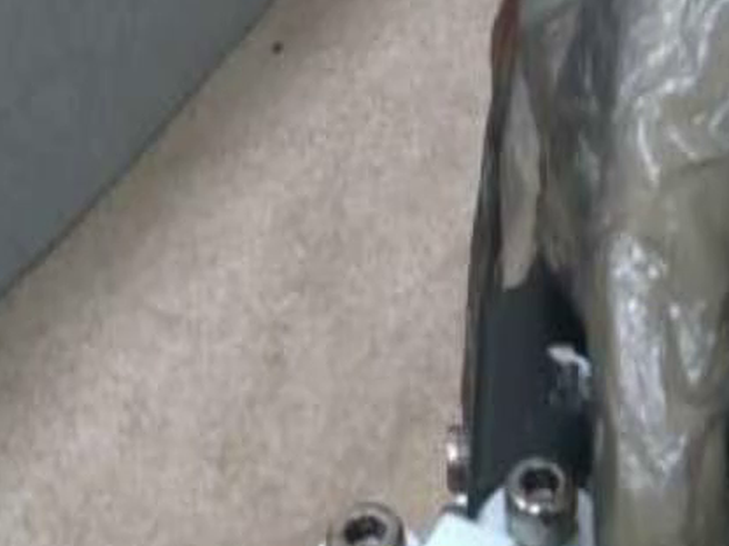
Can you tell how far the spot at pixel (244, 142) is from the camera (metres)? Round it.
0.69 m
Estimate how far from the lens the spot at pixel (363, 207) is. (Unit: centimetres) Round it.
64 cm
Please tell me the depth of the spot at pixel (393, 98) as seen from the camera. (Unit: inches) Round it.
28 in
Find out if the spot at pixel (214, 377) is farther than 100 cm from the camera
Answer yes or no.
no
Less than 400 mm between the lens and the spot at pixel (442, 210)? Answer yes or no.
no
